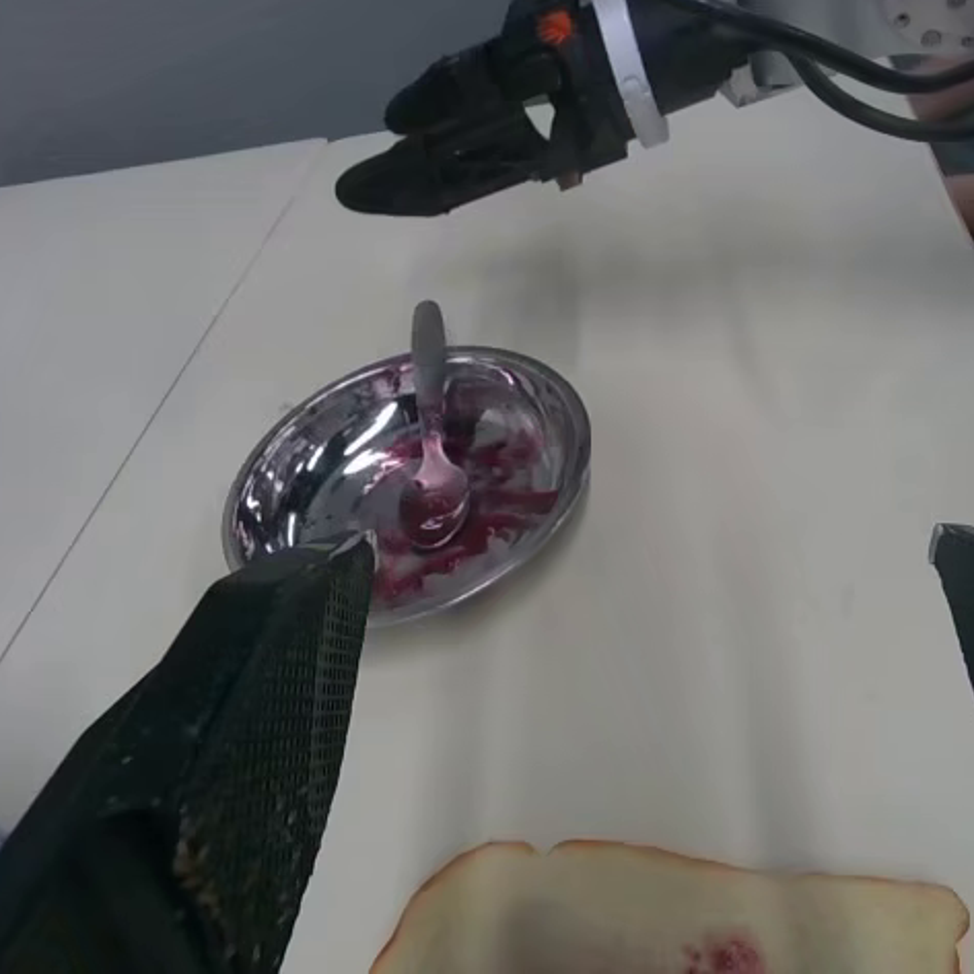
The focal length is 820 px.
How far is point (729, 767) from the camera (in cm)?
22.4
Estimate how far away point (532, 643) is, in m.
0.265
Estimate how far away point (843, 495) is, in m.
0.282
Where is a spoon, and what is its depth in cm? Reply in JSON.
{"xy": [433, 505], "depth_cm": 31.0}
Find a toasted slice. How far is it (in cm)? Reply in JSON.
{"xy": [587, 907], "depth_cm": 19.8}
